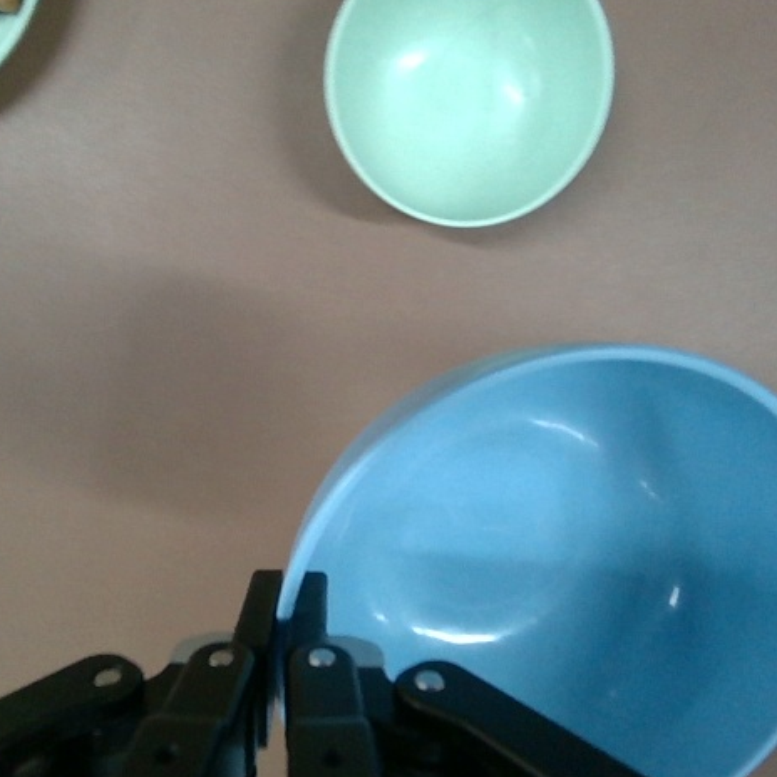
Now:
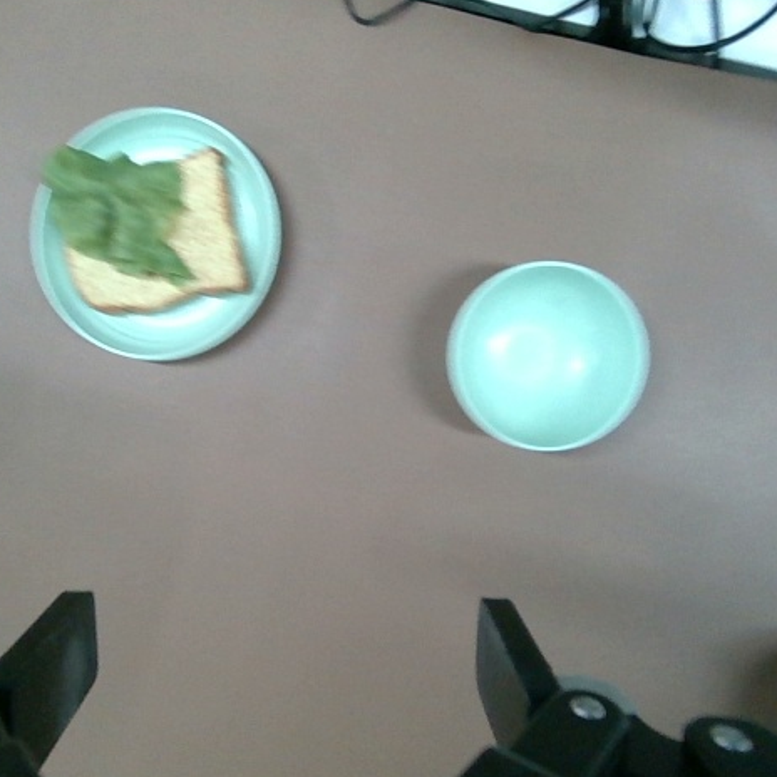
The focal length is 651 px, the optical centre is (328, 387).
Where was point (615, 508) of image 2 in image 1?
[563, 312]
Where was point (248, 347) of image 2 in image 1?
[32, 103]
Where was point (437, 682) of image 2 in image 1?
hidden
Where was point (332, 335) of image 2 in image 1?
[157, 79]
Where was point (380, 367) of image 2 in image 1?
[233, 125]
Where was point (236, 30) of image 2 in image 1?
out of view
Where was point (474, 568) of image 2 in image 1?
[379, 405]
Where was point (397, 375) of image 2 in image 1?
[258, 137]
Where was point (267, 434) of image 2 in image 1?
[75, 236]
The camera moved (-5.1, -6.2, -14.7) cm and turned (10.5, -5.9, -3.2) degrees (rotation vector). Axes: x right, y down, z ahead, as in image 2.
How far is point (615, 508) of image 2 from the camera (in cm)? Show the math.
In image 1: (563, 312)
Lens distortion: small
Without the rotation = (563, 312) rotated by (-10.5, 5.9, 3.2) degrees = (642, 447)
Parallax in y = 447 - 508 = -61 px
Pixels from centre = 447 - 387 = 60 px
Depth = (focal length * move down - pixels from centre * move ahead) / parallax = (651 * (-6.2) - 60 * (-14.7)) / (-61) = (-4036.2 - (-882)) / (-61) = -3154.2 / (-61) = 51.7 cm
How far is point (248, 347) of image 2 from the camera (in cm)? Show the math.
In image 1: (32, 103)
Lens distortion: small
Without the rotation = (32, 103) rotated by (-10.5, 5.9, 3.2) degrees = (136, 231)
Parallax in y = 231 - 347 = -116 px
Pixels from centre = 231 - 387 = -156 px
Depth = (focal length * move down - pixels from centre * move ahead) / parallax = (651 * (-6.2) - (-156) * (-14.7)) / (-116) = (-4036.2 - 2293.2) / (-116) = -6329.4 / (-116) = 54.6 cm
